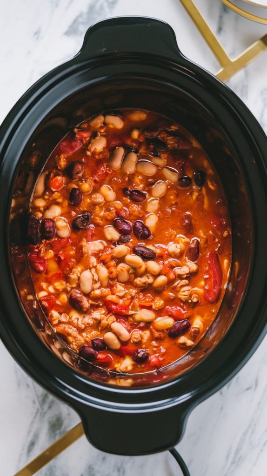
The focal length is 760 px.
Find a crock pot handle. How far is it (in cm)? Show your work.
Position in the image: (130, 38)
Edge pixels: (84, 39), (176, 37)
Span in pixels = √((176 - 84)² + (39 - 37)²) = 92 px
Actual span ≈ 7.7 cm
Distance from the camera = focal length · actual span / span in pixels = 760 · 7.7 / 92 = 63.6 cm
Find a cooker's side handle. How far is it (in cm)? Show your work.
Position in the image: (134, 429)
Edge pixels: (84, 431), (184, 426)
Span in pixels = √((184 - 84)² + (431 - 426)²) = 100 px
Actual span ≈ 8.4 cm
Distance from the camera = focal length · actual span / span in pixels = 760 · 8.4 / 100 = 63.8 cm
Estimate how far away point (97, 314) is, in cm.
70.3
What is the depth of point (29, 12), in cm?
73.6
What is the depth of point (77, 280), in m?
0.701
